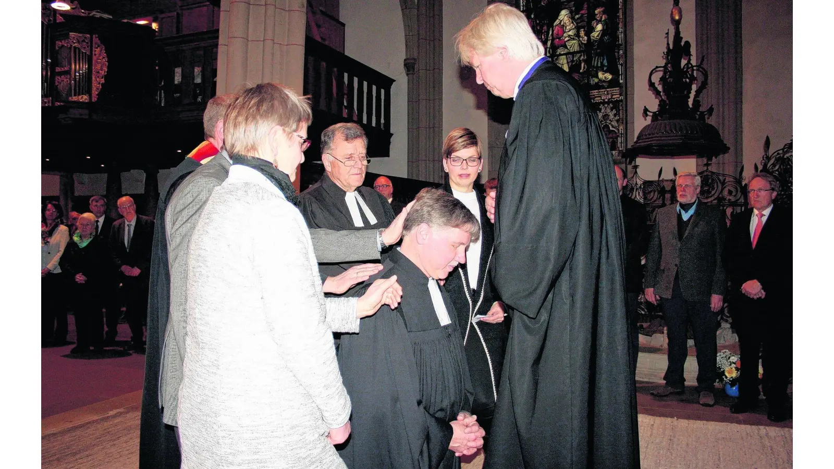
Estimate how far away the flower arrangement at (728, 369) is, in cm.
518.4
